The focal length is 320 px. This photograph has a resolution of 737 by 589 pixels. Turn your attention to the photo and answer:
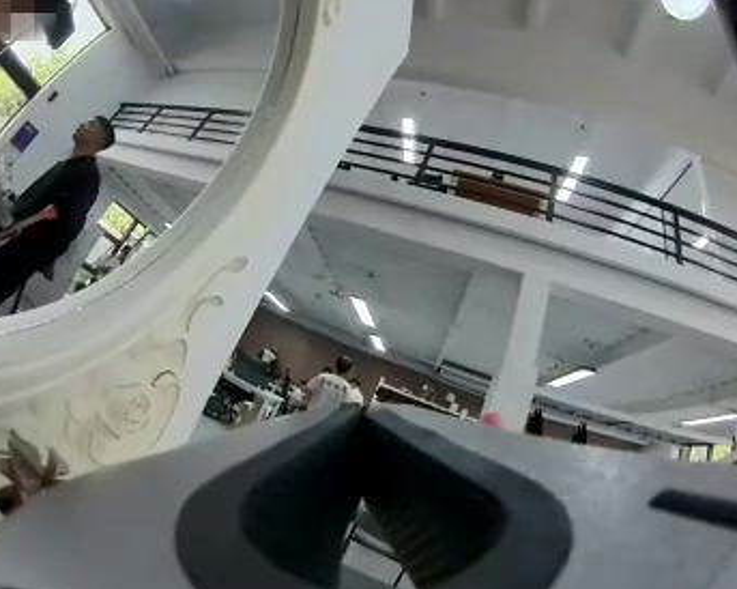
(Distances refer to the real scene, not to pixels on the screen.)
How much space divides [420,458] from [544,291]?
261.7 centimetres

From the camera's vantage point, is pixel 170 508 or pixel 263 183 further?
pixel 263 183

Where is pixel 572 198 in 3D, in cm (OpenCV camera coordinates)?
(216.1, -95.3, 295.6)

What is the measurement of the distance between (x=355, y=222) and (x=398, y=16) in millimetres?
2227

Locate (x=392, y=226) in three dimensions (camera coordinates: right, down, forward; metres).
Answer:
(0.211, -0.598, 2.788)

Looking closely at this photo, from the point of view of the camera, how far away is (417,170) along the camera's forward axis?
124.70 inches

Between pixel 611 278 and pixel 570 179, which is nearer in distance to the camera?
pixel 611 278

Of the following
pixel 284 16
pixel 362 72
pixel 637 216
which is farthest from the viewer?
pixel 637 216

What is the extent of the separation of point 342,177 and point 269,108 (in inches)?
107.62

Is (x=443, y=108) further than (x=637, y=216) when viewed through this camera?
Yes

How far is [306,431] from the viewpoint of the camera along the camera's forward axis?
9.5 centimetres

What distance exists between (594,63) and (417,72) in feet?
7.96

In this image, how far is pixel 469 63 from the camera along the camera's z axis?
348.6 centimetres

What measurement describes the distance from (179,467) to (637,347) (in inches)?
161.55

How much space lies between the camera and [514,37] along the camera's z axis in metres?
3.29

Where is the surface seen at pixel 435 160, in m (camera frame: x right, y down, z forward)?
(0.736, -1.453, 3.260)

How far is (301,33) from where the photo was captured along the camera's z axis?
13.76 inches

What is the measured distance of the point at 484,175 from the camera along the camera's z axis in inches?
126.60

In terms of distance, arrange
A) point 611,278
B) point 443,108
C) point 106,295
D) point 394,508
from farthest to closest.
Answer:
1. point 443,108
2. point 611,278
3. point 106,295
4. point 394,508

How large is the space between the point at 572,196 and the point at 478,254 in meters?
1.49

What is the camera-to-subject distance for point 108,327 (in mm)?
254

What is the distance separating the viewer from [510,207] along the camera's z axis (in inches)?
113.51

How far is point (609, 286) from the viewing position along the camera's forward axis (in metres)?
2.26
